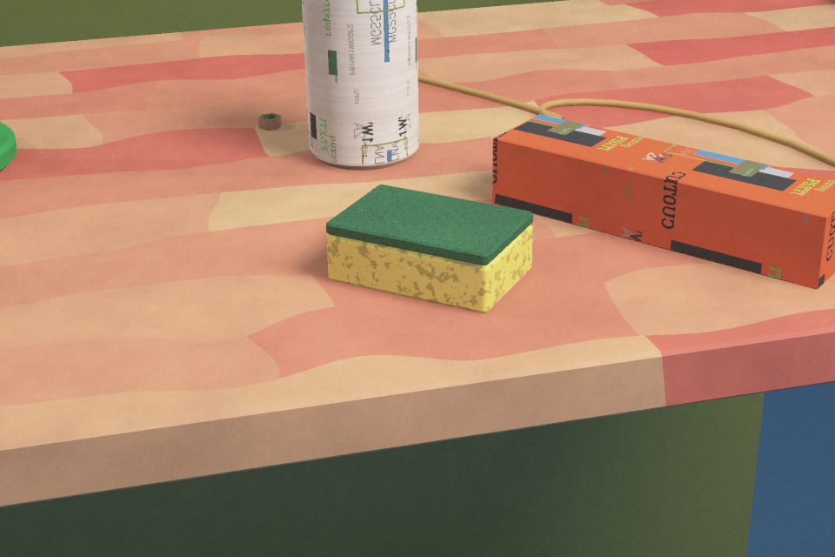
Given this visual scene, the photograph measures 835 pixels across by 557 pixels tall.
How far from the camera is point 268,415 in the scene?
1.875 feet

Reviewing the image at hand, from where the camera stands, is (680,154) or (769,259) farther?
(680,154)

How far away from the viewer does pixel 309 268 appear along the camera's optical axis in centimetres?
69.0

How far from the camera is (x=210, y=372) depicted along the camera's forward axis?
1.959ft

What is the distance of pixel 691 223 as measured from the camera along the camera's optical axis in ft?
2.256

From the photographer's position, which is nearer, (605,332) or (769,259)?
(605,332)

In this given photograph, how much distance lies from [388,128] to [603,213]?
14.8 cm

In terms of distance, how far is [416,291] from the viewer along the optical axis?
25.73 inches

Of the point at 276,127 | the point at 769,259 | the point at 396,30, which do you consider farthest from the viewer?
the point at 276,127

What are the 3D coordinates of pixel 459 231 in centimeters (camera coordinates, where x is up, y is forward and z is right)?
(2.2, 65.1, 2.0)

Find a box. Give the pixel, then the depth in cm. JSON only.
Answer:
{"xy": [671, 197], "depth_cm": 68.9}

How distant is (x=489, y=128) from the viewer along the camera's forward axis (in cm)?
87.0

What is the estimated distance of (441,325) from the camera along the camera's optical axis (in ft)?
2.078

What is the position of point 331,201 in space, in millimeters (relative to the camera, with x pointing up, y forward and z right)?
(43, 767, -48)

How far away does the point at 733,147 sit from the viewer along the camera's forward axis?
0.833 meters

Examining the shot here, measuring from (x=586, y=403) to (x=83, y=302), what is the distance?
0.244m

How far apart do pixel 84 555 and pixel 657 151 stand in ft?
3.142

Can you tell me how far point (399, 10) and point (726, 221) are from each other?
22.5 centimetres
